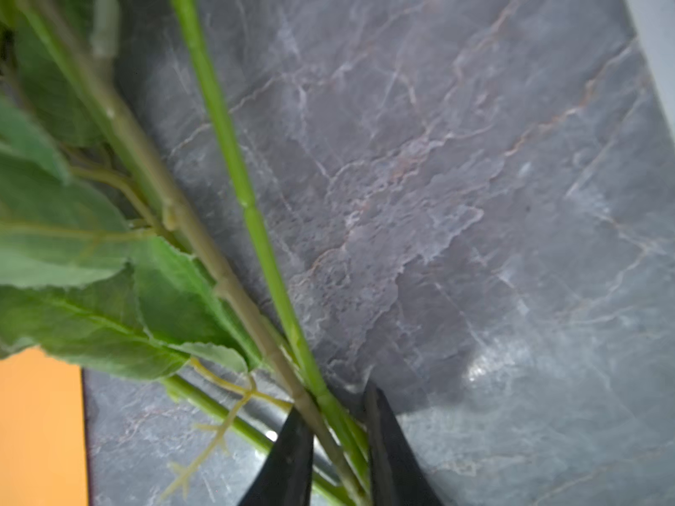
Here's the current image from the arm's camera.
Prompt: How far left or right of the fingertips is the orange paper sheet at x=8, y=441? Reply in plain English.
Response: Seen from the wrist camera, the orange paper sheet at x=8, y=441 is offset from the fingertips by 16 cm to the left.

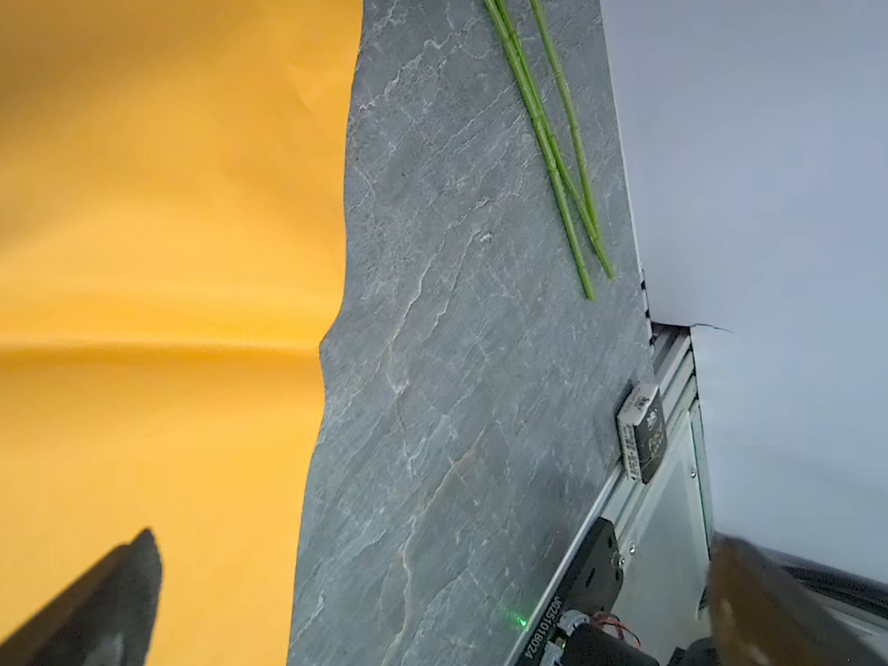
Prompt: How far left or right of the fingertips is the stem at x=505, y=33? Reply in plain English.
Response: Seen from the wrist camera, the stem at x=505, y=33 is offset from the fingertips by 5 cm to the right.

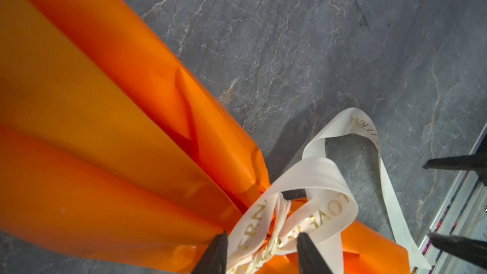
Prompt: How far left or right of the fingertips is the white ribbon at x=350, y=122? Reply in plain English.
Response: Seen from the wrist camera, the white ribbon at x=350, y=122 is offset from the fingertips by 10 cm to the right.

